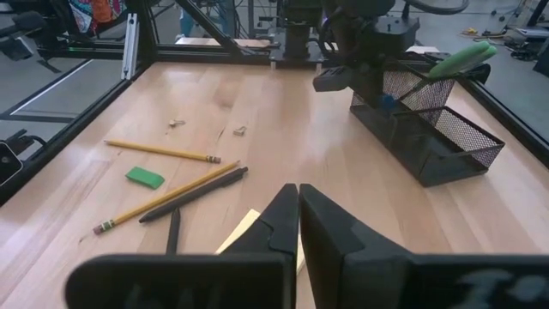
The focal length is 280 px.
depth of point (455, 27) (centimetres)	364
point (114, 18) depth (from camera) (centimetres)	324
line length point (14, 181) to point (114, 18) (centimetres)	365
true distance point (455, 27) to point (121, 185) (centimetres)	453
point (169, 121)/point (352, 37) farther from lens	point (169, 121)
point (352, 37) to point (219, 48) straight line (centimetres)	40
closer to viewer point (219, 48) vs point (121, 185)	point (121, 185)
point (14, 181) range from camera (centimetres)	35
